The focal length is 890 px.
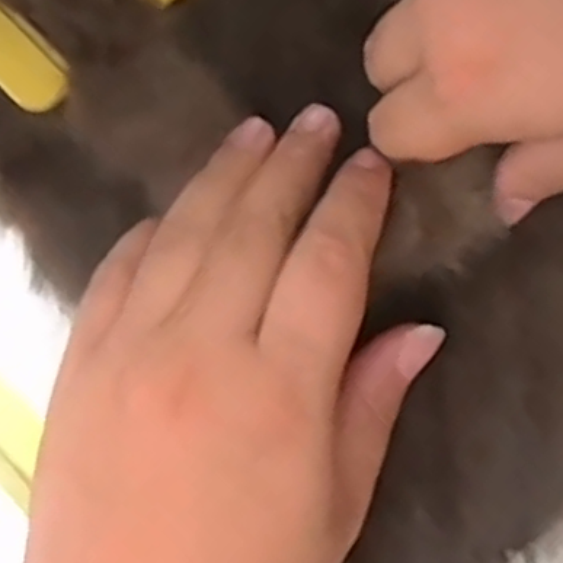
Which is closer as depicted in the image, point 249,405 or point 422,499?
point 249,405

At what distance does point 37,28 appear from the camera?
30.7cm

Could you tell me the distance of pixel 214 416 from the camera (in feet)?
0.775

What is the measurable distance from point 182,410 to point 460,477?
104mm

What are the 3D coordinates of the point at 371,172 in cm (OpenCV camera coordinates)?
(2.7, -3.3, 26.1)

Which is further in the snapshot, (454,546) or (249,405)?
(454,546)

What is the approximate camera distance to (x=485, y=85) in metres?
0.216

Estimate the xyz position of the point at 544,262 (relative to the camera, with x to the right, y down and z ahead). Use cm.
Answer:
(9.0, -0.7, 30.3)

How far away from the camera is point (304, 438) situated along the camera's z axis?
9.26 inches

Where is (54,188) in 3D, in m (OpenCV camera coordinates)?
(-0.079, -0.033, 0.310)

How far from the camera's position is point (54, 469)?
0.256 metres

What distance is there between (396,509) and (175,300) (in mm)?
101

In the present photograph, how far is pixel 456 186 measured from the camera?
10.42 inches

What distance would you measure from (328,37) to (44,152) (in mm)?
108

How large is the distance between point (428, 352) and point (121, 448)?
3.69 inches

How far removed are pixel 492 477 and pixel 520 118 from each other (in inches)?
5.06

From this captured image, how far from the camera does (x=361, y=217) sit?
0.248 m

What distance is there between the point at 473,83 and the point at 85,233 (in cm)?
15.2

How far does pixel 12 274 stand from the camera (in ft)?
1.029

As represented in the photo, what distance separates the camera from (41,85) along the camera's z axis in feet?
1.005
